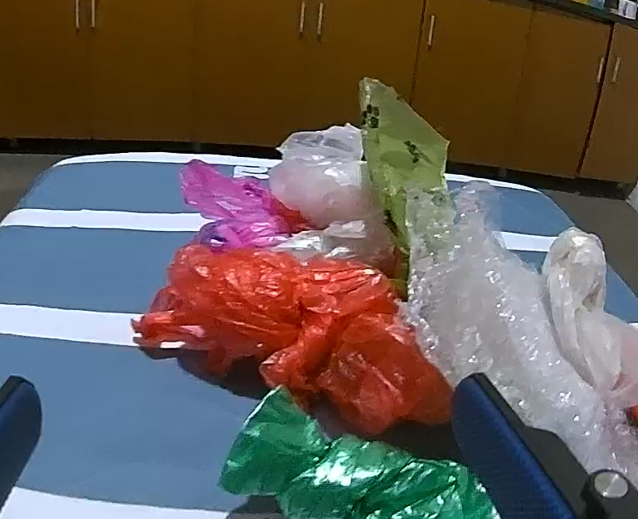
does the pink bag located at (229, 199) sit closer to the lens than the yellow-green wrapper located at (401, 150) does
No.

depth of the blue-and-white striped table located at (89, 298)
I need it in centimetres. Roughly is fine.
Approx. 30 centimetres.

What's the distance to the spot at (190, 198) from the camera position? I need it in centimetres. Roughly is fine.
Approx. 34 centimetres.

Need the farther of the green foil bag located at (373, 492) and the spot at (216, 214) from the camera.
The spot at (216, 214).

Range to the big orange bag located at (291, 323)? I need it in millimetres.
Approx. 242 millimetres.

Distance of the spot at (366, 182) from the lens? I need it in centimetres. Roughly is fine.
Approx. 27 centimetres.

